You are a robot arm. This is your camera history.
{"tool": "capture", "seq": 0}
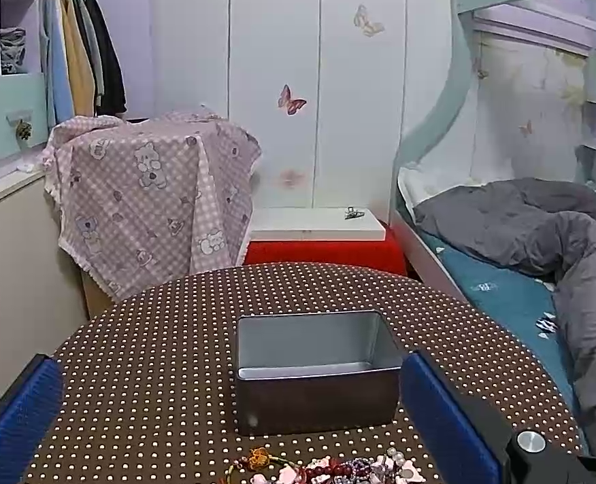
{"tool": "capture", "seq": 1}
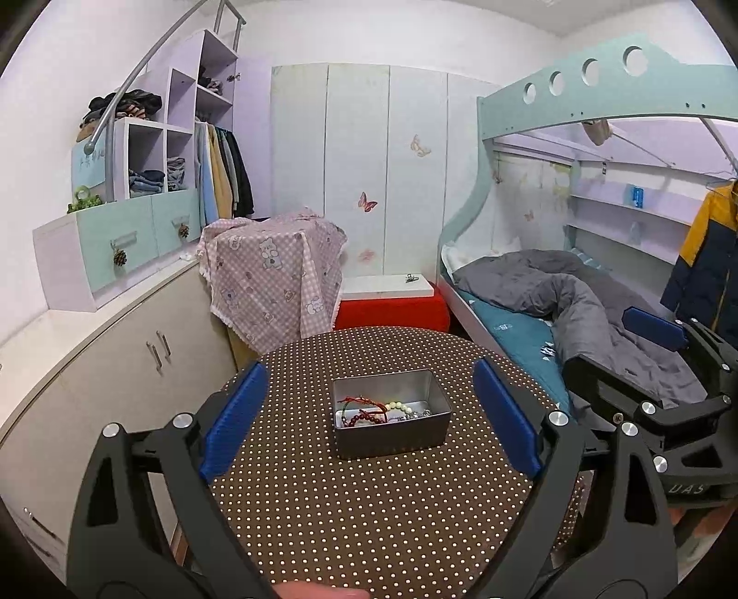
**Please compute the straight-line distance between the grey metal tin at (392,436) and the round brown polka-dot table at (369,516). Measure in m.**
0.1 m.

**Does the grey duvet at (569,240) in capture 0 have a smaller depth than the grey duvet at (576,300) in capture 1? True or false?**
False.

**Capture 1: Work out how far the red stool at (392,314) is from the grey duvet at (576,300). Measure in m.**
1.0 m.

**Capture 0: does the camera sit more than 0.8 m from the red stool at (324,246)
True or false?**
True.

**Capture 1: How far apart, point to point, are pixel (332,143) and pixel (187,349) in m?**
1.4 m.

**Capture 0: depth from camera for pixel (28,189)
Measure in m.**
0.9 m.

